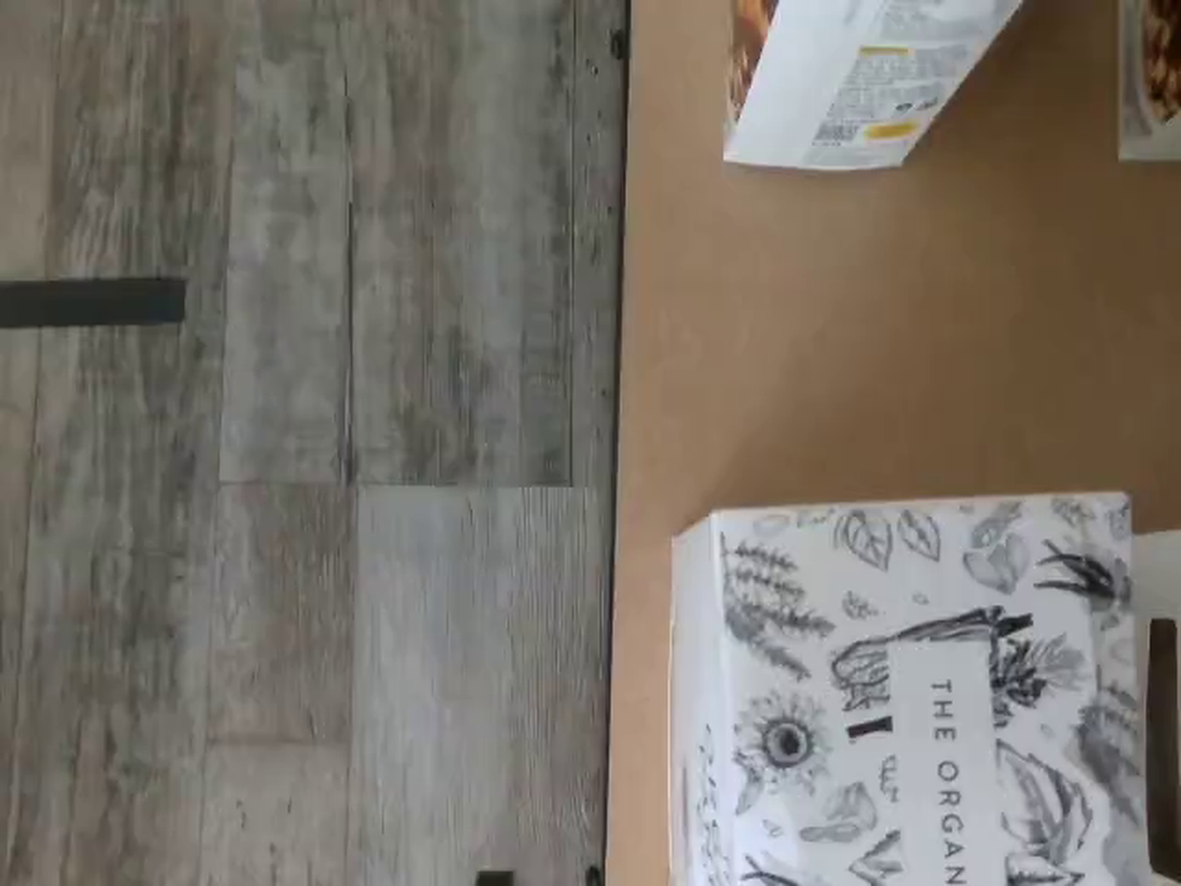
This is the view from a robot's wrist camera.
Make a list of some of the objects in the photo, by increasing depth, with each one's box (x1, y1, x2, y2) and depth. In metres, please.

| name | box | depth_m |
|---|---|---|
| white floral box | [670, 495, 1150, 886] | 0.165 |
| white food package | [723, 0, 1020, 170] | 0.297 |
| black strip | [0, 279, 186, 329] | 0.434 |

